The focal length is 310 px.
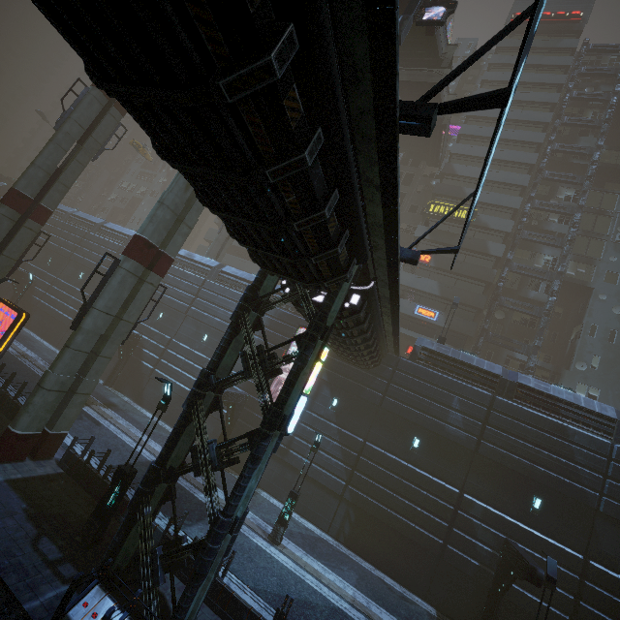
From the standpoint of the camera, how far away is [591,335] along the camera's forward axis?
1169 inches

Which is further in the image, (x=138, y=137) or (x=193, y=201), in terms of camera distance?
(x=138, y=137)

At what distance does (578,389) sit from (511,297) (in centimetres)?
1015

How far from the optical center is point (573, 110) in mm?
38156

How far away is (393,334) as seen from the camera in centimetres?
1728

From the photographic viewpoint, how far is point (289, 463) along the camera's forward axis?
20.8 metres

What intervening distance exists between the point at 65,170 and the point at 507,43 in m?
53.2

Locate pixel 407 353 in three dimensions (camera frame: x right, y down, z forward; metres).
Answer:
(10.33, 4.58, 32.91)

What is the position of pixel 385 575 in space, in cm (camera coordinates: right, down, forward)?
(422, 1493, 1741)

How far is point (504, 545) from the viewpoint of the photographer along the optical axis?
16.5 metres

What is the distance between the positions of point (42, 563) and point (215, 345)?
17472mm

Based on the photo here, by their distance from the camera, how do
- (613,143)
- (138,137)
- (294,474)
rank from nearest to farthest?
(294,474)
(613,143)
(138,137)

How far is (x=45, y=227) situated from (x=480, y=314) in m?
51.3

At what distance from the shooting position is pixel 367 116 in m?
5.23

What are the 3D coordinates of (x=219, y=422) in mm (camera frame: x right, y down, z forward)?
(-6816, 8493, 23328)

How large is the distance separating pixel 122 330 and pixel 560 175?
44.1m

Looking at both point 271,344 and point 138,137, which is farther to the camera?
point 138,137

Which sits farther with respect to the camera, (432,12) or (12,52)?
(12,52)

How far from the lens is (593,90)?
125 feet

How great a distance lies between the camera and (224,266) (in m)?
29.6

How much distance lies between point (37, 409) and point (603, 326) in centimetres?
4243

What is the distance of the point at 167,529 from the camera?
1112 centimetres

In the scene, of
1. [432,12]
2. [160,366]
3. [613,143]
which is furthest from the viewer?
[613,143]
